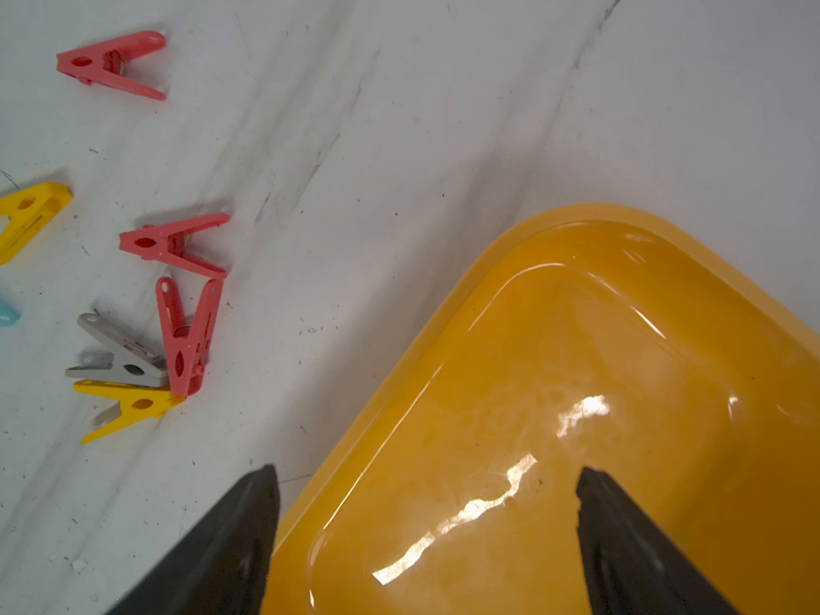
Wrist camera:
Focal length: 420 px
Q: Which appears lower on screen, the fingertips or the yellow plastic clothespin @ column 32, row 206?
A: the fingertips
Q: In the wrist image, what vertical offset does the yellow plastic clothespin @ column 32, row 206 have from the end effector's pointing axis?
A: up 1.2 centimetres
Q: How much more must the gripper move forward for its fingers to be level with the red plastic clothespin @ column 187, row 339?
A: 10.6 centimetres
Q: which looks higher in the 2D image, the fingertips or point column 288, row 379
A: point column 288, row 379
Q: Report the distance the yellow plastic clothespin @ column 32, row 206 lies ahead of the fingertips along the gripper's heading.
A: 14.0 centimetres
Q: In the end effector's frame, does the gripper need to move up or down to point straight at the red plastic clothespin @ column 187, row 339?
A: down
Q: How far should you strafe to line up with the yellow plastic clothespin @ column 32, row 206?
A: left 20.8 centimetres
